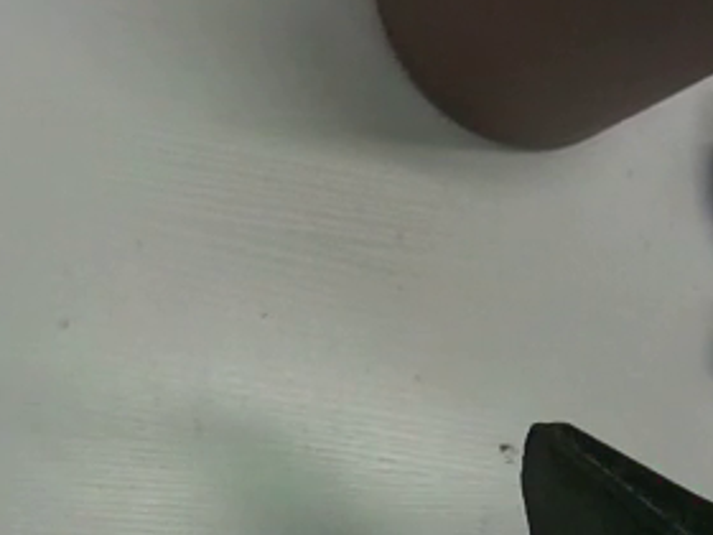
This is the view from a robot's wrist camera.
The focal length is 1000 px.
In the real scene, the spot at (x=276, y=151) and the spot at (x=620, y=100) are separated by 15.0 centimetres, point to point.
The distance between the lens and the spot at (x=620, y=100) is 44.7 centimetres.
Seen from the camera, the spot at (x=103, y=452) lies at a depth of 37.7 centimetres.
